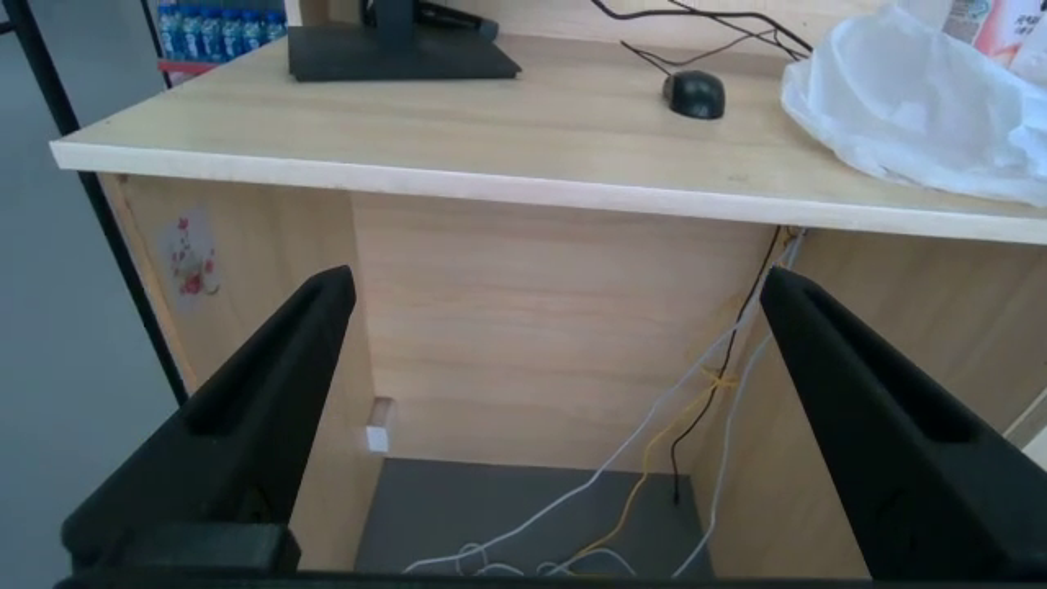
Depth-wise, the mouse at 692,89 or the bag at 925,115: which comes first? bag
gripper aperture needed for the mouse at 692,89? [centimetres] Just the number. 5.4
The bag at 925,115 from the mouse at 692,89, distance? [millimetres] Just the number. 184
